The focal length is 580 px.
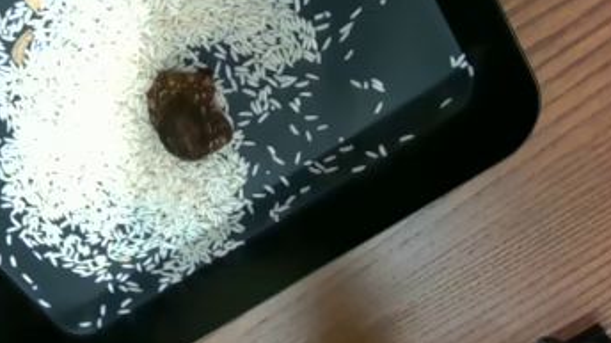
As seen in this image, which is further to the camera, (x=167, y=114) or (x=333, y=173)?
(x=333, y=173)

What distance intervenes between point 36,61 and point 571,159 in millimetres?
268

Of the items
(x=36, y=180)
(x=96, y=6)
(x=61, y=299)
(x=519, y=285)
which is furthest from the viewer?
(x=519, y=285)

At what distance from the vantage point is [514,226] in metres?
0.325

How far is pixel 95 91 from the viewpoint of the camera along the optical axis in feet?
0.827

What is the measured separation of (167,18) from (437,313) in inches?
8.74

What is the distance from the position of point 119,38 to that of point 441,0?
144 mm

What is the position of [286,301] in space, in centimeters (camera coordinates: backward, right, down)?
(-32.1, -1.1, 7.1)

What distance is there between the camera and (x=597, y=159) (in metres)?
0.316

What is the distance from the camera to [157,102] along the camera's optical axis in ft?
0.814

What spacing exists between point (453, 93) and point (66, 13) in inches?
7.18

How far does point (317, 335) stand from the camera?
0.334 metres

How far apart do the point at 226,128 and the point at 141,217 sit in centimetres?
6.5

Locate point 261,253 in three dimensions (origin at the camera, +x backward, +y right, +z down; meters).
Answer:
(-0.294, -0.023, 0.041)

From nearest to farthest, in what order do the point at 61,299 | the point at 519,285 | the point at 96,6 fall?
1. the point at 96,6
2. the point at 61,299
3. the point at 519,285

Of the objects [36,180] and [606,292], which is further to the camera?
[606,292]

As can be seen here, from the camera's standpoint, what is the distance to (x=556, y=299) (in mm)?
351

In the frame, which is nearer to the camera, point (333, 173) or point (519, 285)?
point (333, 173)

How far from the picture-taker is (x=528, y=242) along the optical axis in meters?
0.331

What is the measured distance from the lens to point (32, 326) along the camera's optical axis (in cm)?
29.0

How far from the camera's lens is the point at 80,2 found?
23.6 cm

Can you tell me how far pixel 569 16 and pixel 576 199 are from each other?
0.100m

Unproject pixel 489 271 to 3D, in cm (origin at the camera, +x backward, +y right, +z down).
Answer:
(-33.4, 10.1, 5.5)
